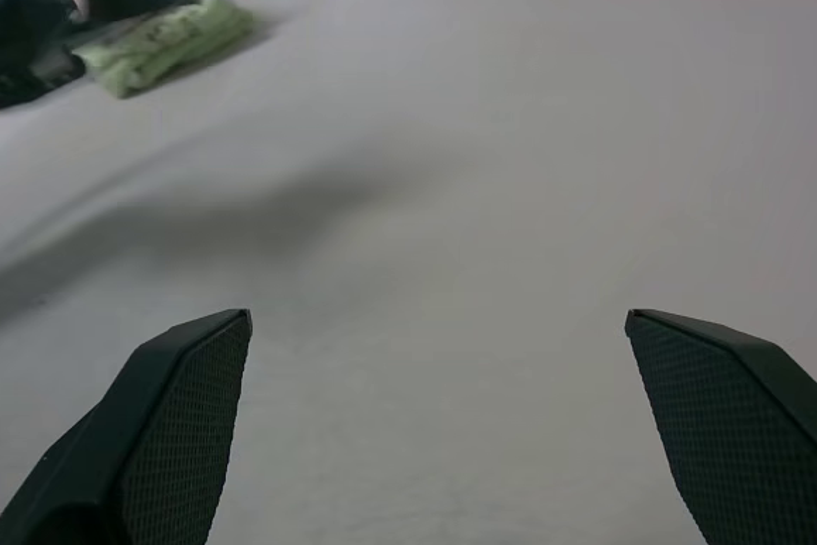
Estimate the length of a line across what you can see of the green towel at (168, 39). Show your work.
Real size ≈ 14.4 cm
Opposite edges: (94, 77), (238, 5)
Size in pixels = sqrt((238 - 94)^2 + (77 - 5)^2) = 161 px
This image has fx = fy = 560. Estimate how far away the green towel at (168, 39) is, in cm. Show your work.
Distance from the camera = focal length * real size / size in pixels = 560 * 14.4 / 161 = 50.1 cm
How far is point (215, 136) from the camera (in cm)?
38.9
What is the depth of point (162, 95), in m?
0.472
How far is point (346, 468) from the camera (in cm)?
18.0
